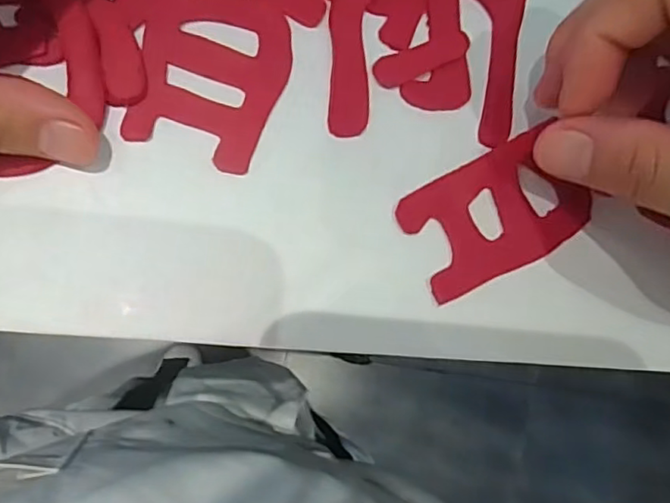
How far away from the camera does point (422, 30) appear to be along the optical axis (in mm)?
193

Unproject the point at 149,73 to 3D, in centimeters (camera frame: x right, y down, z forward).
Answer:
(-5.6, -5.3, 17.1)

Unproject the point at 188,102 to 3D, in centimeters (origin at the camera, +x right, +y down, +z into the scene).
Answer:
(-4.5, -4.5, 17.4)

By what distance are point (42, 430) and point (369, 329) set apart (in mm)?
222

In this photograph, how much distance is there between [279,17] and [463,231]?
0.287 feet

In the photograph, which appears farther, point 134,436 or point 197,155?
point 134,436

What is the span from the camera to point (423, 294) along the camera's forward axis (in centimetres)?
18.1

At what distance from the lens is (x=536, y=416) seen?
140.9 centimetres

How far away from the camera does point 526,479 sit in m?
1.405

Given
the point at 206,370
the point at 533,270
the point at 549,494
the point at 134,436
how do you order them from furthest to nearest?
the point at 549,494
the point at 206,370
the point at 134,436
the point at 533,270

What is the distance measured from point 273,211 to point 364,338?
0.046 meters

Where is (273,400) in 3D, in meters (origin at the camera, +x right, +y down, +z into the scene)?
(-0.052, 0.122, 0.484)

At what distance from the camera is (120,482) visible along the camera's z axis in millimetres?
216

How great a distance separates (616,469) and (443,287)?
160.9 cm

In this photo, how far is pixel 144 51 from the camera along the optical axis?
17.2cm

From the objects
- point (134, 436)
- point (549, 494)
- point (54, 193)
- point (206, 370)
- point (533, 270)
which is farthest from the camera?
point (549, 494)

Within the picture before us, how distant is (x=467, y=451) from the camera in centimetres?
144.8

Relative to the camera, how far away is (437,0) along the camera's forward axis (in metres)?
0.195

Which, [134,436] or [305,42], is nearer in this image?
[305,42]

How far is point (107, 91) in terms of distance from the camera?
167 mm

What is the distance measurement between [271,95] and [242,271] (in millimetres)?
55

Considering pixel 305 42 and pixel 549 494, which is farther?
pixel 549 494

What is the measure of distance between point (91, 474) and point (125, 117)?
5.30 inches
